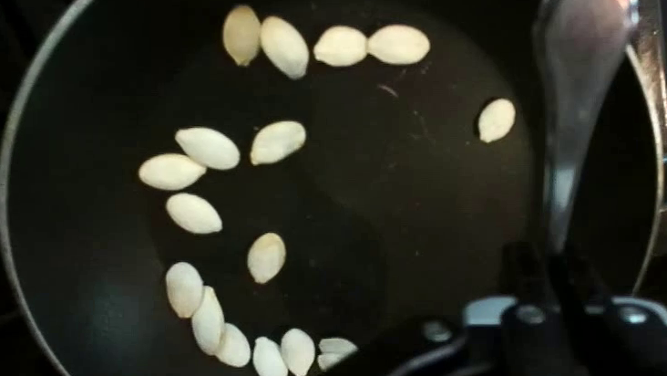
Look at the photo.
(1) Work out how far the point at (330, 319) is from the camera's viewpoint. [centimeters] Digits only.
Solution: 25.7
(2) How far back from the lens is the silver spoon located at (583, 41) (centimeters)? Digits only.
Solution: 13.4
(3) How far back from the lens is the point at (663, 259) (centimeters)? Digits only.
Solution: 31.7
(4) Looking at this photo, is the point at (493, 329) farther from the camera than the point at (194, 232)?
Solution: No
(5) How far is the point at (277, 204) from me, looking through this camera (centimeters)? Digits only.
Solution: 23.7
(6) How far away from the viewer does the point at (259, 267) sit (centimeters)? Digits only.
Solution: 24.4
